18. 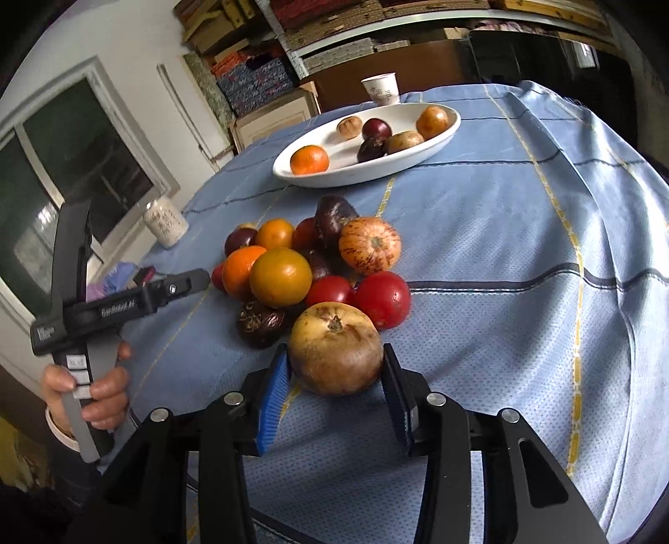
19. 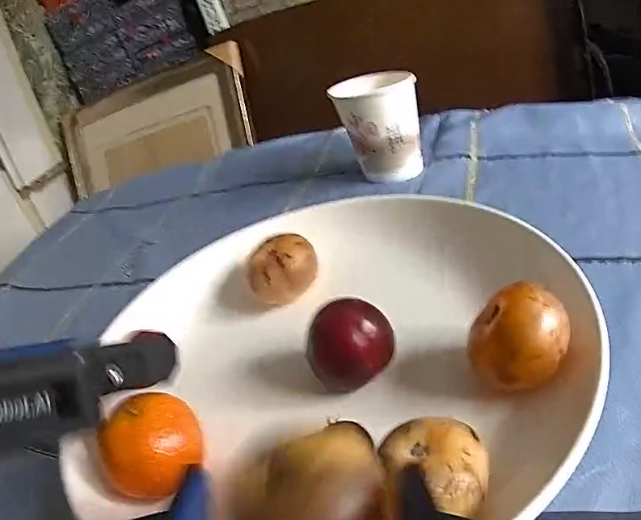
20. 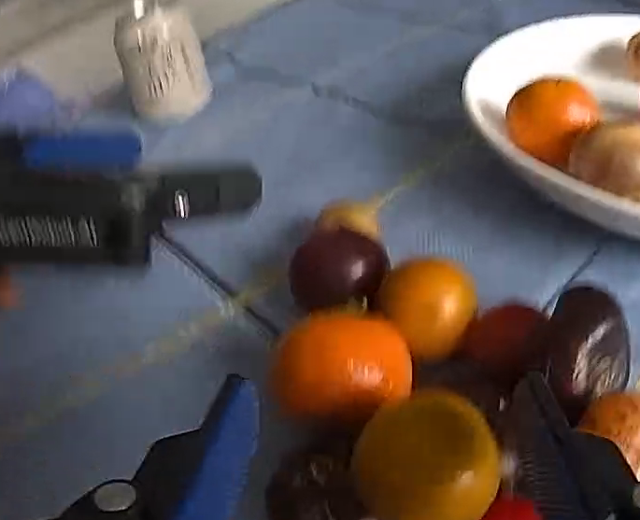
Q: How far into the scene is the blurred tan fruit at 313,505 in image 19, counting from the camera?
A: 13.5 cm
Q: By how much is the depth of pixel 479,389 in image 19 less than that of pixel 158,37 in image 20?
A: 18.5 cm
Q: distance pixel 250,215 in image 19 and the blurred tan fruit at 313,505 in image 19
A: 33.7 cm
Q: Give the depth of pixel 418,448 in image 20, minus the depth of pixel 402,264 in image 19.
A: -16.7 cm
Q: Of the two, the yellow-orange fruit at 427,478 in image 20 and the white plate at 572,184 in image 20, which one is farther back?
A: The white plate
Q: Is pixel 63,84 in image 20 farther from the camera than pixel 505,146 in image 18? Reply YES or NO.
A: YES
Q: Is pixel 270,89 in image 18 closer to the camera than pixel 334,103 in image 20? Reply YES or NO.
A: NO
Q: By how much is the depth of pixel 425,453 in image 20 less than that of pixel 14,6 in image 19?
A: 115.5 cm
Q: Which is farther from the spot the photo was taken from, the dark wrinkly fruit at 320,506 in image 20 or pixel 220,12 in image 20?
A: Pixel 220,12 in image 20
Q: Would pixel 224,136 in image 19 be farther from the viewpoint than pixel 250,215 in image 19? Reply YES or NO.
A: YES
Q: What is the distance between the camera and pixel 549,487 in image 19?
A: 12.5 cm
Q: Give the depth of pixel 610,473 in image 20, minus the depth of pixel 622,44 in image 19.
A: -94.5 cm
